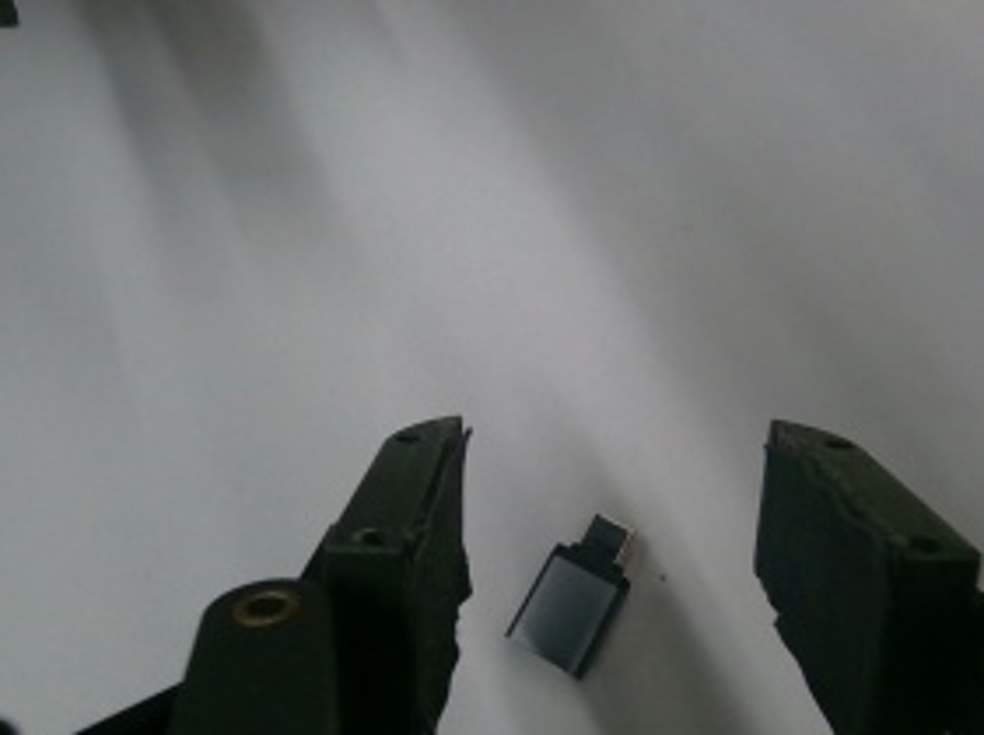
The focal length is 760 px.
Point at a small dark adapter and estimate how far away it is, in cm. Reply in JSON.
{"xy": [579, 593], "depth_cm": 12.8}
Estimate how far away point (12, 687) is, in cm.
14.1
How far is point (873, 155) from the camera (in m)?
0.16
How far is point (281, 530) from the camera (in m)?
0.15
